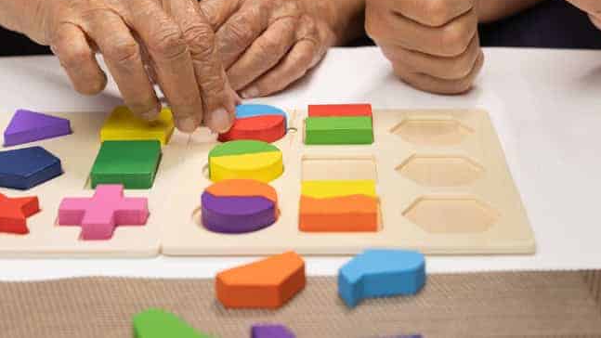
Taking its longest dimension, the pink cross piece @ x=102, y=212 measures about 54 millimeters.
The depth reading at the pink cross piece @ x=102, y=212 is 985 millimeters.
